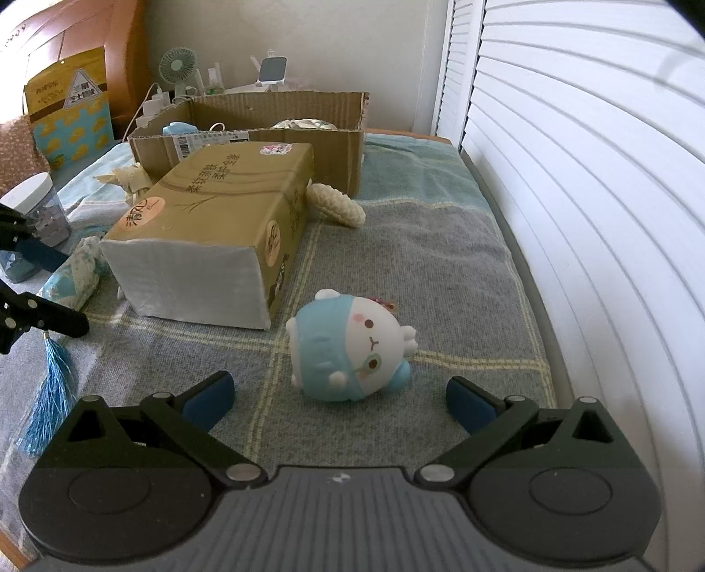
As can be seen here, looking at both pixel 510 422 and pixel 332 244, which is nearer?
pixel 510 422

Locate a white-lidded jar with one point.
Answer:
[40,210]

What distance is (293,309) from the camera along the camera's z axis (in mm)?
188

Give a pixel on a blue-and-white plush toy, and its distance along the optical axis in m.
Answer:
(352, 348), 0.125 m

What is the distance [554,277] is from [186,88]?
893mm

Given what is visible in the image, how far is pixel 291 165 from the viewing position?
0.193 m

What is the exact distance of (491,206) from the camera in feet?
1.022

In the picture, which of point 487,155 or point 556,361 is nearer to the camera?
point 556,361

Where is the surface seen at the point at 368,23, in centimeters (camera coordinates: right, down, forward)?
(7.6, -77.8, 66.9)

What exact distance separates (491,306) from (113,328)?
241 millimetres

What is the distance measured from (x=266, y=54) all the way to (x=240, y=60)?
0.083 m

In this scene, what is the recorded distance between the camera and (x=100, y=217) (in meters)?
0.272

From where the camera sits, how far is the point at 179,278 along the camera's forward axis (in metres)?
0.155

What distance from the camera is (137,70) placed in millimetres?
637

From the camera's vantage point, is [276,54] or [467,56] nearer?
[467,56]

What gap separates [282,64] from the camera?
61.9 cm

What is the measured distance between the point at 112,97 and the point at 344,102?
817mm

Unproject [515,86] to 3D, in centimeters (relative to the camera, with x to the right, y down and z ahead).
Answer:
(17.7, -21.9, 24.5)

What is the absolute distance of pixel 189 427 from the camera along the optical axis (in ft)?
0.229
